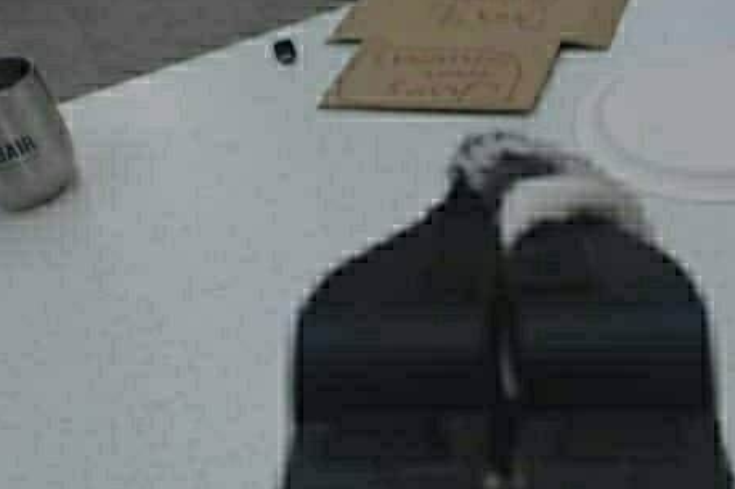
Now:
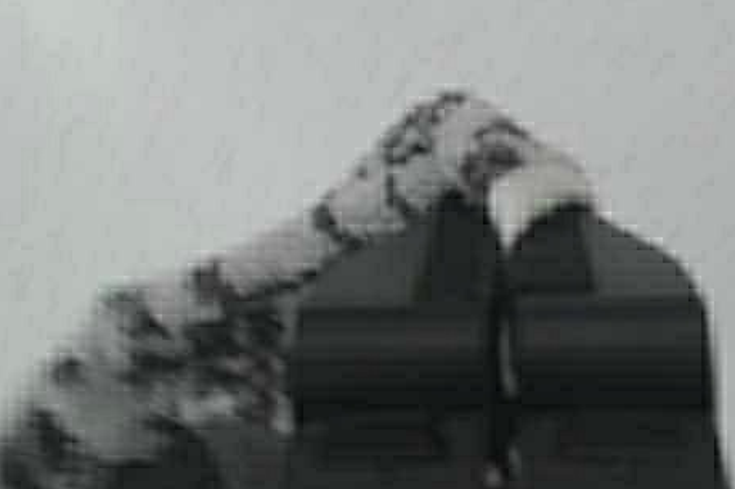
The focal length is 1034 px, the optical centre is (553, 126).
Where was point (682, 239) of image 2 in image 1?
out of view
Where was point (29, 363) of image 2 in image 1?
out of view
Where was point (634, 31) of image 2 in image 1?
out of view
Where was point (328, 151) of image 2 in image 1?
out of view
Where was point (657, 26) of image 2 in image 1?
out of view
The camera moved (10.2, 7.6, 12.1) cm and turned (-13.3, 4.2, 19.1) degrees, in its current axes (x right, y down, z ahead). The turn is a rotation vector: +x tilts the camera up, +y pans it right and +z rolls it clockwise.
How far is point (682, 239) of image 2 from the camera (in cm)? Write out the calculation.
Same point in image 1: out of view, so can't triangulate
Depth ≈ 31.0 cm
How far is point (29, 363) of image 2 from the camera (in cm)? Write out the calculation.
Same point in image 1: out of view, so can't triangulate
Depth ≈ 36.7 cm
